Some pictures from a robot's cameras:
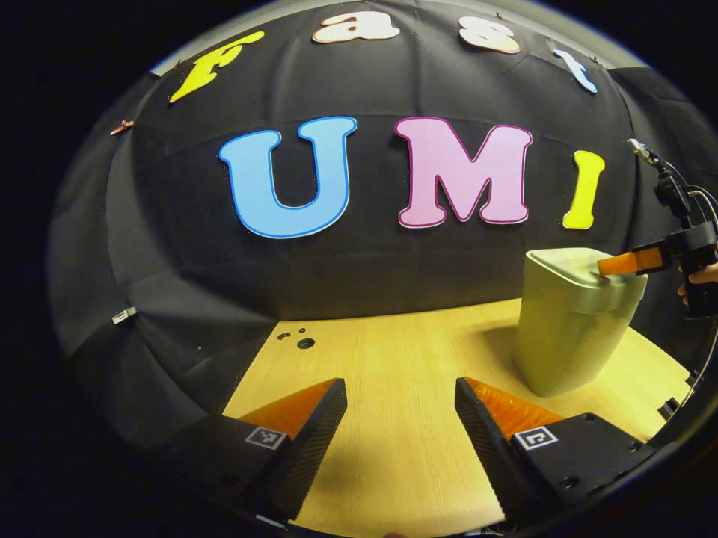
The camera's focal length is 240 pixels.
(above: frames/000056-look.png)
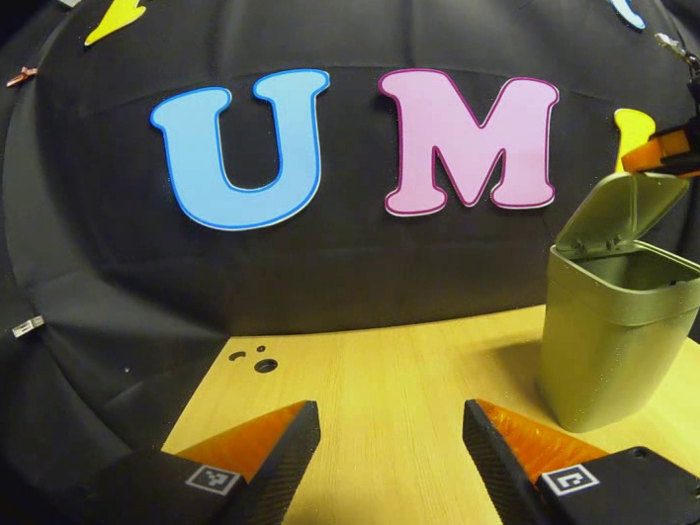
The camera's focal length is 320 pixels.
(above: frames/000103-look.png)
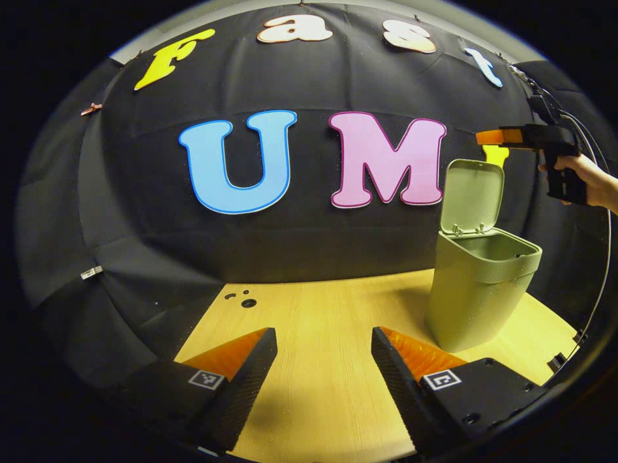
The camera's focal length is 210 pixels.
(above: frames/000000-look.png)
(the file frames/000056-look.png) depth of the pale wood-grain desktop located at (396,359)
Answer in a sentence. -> The image puts the pale wood-grain desktop located at (396,359) at a depth of 52.7 centimetres.
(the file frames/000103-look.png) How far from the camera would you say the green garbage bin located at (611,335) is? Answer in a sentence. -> The green garbage bin located at (611,335) sits 25.7 centimetres from the camera.
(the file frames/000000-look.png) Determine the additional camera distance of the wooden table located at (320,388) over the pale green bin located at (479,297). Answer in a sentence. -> The wooden table located at (320,388) is farther from the camera than the pale green bin located at (479,297) by 4.6 centimetres.
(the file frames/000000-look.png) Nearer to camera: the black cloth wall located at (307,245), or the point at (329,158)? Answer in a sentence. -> Looking at the black cloth wall located at (307,245) and the point at (329,158), what sits nearer the lens is the point at (329,158).
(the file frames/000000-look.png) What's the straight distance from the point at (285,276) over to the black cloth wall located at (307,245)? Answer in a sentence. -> The distance from the point at (285,276) to the black cloth wall located at (307,245) is 15.5 centimetres.
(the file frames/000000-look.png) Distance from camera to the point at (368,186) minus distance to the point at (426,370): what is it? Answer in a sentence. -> The additional distance from the camera to the point at (368,186), beyond the point at (426,370), is 48.8 centimetres.
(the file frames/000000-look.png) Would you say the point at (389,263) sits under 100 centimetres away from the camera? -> Yes
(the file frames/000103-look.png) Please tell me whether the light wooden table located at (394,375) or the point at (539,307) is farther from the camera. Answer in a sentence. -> Of the light wooden table located at (394,375) and the point at (539,307), the one with the larger depth is the point at (539,307).
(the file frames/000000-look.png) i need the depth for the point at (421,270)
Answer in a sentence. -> The camera sees the point at (421,270) at a depth of 69.7 centimetres.
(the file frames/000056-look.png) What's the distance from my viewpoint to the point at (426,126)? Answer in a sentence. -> Measured from the camera, the point at (426,126) is 44.0 centimetres away.
